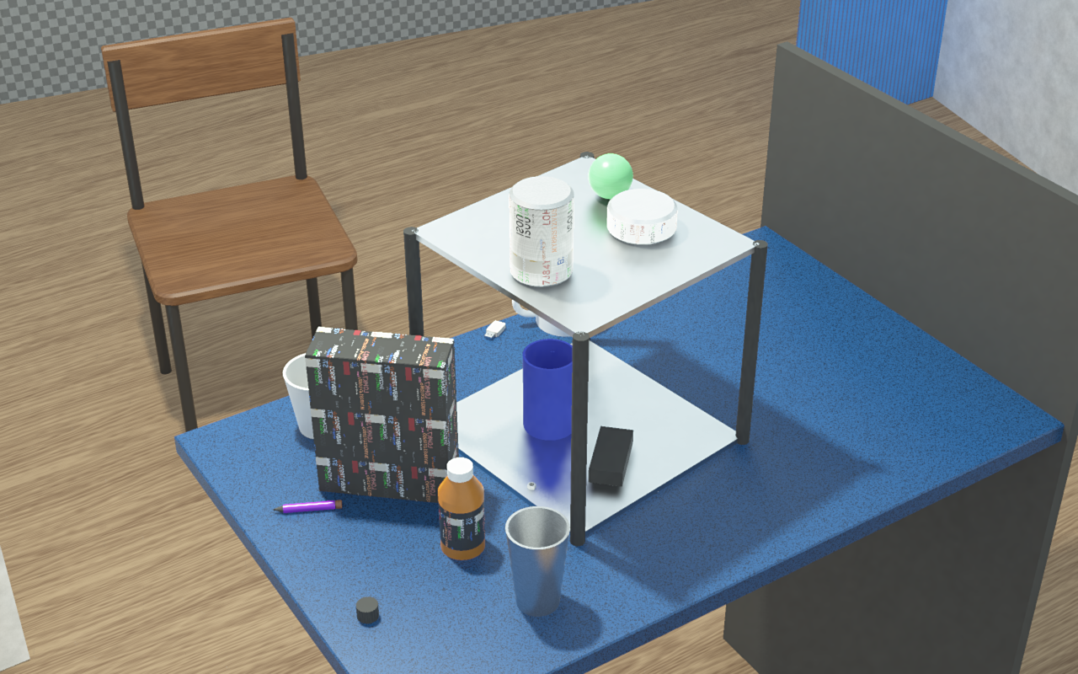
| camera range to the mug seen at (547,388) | 6.6 ft. |
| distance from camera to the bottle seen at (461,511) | 6.0 ft. |
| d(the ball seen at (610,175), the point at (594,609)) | 1.8 ft. |
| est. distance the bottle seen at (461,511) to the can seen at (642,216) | 1.4 ft. |
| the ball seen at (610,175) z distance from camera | 6.4 ft. |
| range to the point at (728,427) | 6.8 ft. |
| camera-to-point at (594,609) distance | 5.9 ft. |
